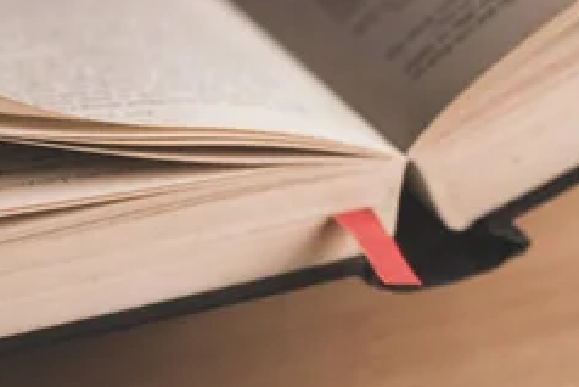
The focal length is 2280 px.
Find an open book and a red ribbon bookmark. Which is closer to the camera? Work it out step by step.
Open book: pixel (329, 15), depth ~ 43.7 cm
Red ribbon bookmark: pixel (378, 249), depth ~ 38.6 cm
Compare the depths: 38.6 < 43.7
Answer: red ribbon bookmark
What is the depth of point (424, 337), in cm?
40.7
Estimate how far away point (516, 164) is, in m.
0.400
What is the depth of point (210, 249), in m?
0.377
